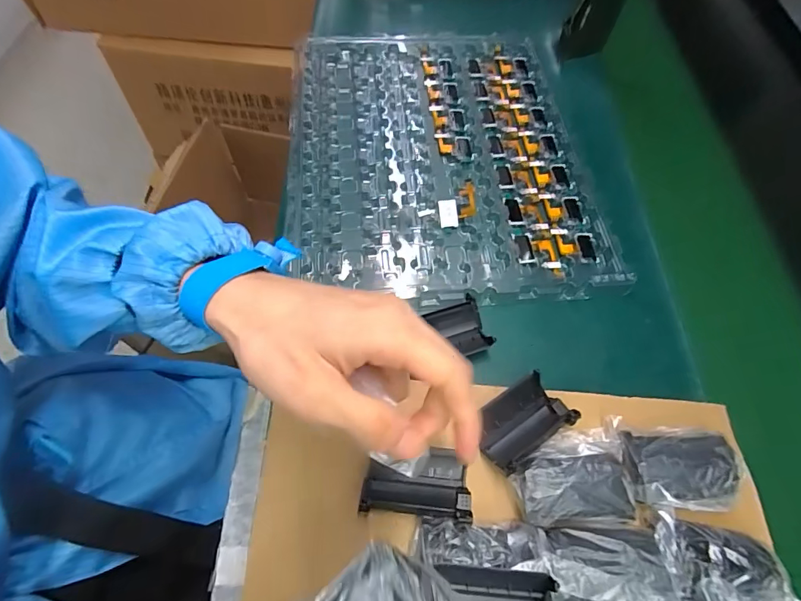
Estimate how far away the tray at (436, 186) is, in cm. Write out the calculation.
Edges: (292, 274), (633, 274)
Real span ≈ 35.3 cm
Span in pixels = 633 - 292 = 341 px
Focal length ≈ 440 px
Distance from the camera = focal length × real span / span in pixels = 440 × 35.3 / 341 = 45.5 cm
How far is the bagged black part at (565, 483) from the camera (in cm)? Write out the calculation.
Edges: (509, 477), (629, 477)
Real span ≈ 8.0 cm
Span in pixels = 629 - 509 = 120 px
Distance from the camera = focal length × real span / span in pixels = 440 × 8.0 / 120 = 29.3 cm
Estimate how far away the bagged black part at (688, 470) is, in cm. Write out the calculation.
Edges: (624, 464), (742, 468)
Real span ≈ 8.0 cm
Span in pixels = √((742 - 624)² + (468 - 464)²) = 118 px
Distance from the camera = focal length × real span / span in pixels = 440 × 8.0 / 118 = 29.8 cm
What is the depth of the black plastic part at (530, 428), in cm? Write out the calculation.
Edges: (484, 455), (559, 399)
Real span ≈ 6.8 cm
Span in pixels = √((559 - 484)² + (455 - 399)²) = 94 px
Distance from the camera = focal length × real span / span in pixels = 440 × 6.8 / 94 = 31.8 cm
